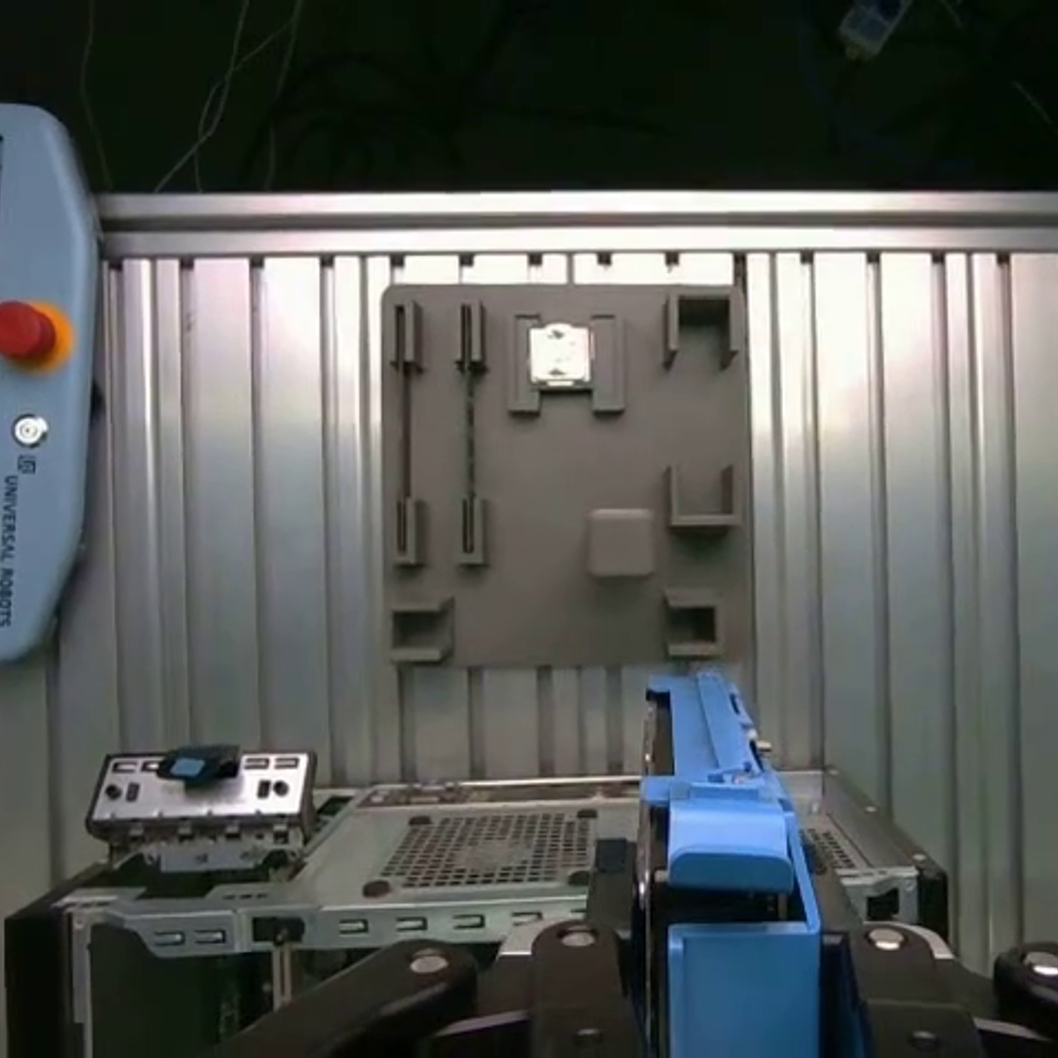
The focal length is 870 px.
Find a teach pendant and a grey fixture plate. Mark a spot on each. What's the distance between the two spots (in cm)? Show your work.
Teach pendant: pixel (7, 375), depth ≈ 45.4 cm
Grey fixture plate: pixel (569, 477), depth ≈ 49.6 cm
Offset in the image plane ≈ 29.7 cm
Depth offset = 49.6 − 45.4 = 4.2 cm
Distance = √(offset in the image plane² + depth offset²) = √(29.7² + 4.2²) = 30.0 cm
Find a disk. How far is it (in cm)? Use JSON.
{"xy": [702, 759], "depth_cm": 16.4}
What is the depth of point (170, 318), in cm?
49.4
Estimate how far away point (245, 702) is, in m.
0.498
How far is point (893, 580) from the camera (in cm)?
51.8
